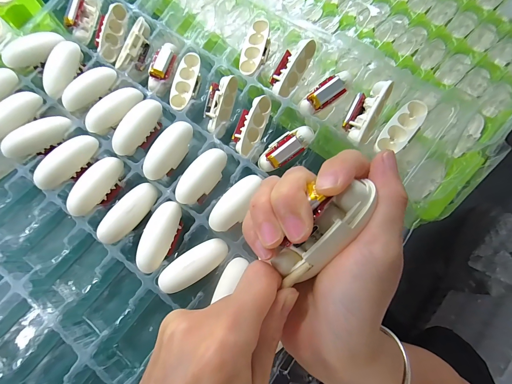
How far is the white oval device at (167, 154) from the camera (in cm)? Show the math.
Opposite edges: (189, 123), (147, 178)
Real size: about 7.0 cm
Size in the image = sqrt((189 - 147)^2 + (178 - 123)^2) = 69 px
Focal length: about 250 px
Depth = focal length * real size / size in the image = 250 * 7.0 / 69 = 25.4 cm
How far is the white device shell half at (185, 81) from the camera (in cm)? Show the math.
Opposite edges: (194, 52), (177, 110)
Real size: about 6.7 cm
Size in the image = sqrt((194 - 177)^2 + (110 - 52)^2) = 60 px
Depth = focal length * real size / size in the image = 250 * 6.7 / 60 = 27.9 cm
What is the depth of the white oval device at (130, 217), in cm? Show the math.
Opposite edges: (154, 186), (99, 241)
Real size: about 7.3 cm
Size in the image = sqrt((154 - 99)^2 + (241 - 186)^2) = 78 px
Depth = focal length * real size / size in the image = 250 * 7.3 / 78 = 23.4 cm
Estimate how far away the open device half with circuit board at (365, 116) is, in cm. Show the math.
Opposite edges: (388, 80), (357, 144)
Real size: about 6.9 cm
Size in the image = sqrt((388 - 357)^2 + (144 - 80)^2) = 71 px
Depth = focal length * real size / size in the image = 250 * 6.9 / 71 = 24.3 cm
